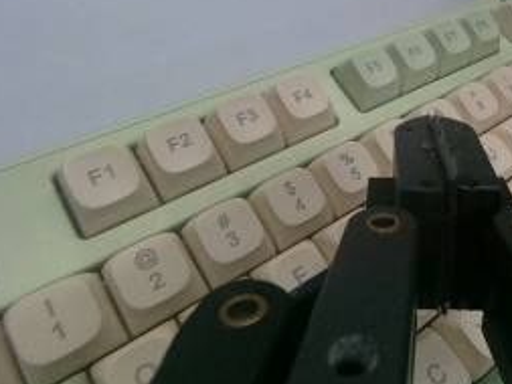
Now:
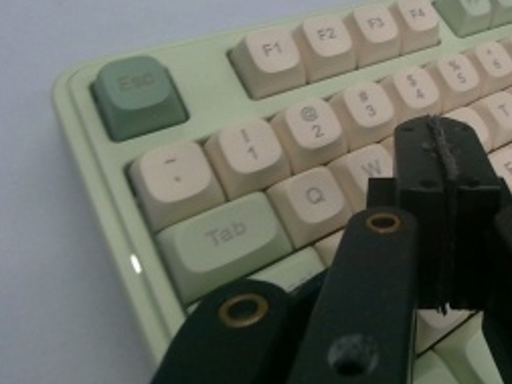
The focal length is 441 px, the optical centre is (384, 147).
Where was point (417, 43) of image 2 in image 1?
[306, 130]
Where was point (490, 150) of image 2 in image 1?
hidden
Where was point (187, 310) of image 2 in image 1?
out of view
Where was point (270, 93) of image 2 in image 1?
[105, 227]
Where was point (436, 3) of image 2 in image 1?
[335, 71]
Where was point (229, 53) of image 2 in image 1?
[56, 178]
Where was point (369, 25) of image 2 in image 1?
[237, 121]
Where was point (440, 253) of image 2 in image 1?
on the gripper
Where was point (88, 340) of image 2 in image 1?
out of view
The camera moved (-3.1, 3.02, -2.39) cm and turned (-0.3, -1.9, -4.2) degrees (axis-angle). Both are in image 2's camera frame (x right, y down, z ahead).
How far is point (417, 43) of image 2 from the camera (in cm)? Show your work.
In image 1: (306, 130)
Lens distortion: small
With the camera's turn undone = (306, 130) rotated by (0.3, 1.9, 4.2) degrees = (322, 123)
Parallax in x = 322 - 417 = -95 px
Pixels from centre = 322 - 384 = -62 px
Depth = (focal length * move right - pixels from centre * move ahead) / parallax = (441 * (-3.1) - (-62) * (-2.39)) / (-95) = (-1367.1 - 148.18) / (-95) = -1515.28 / (-95) = 16.0 cm
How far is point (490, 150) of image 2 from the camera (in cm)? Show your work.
In image 1: hidden, so can't triangulate
Depth by eye ≈ 14.7 cm
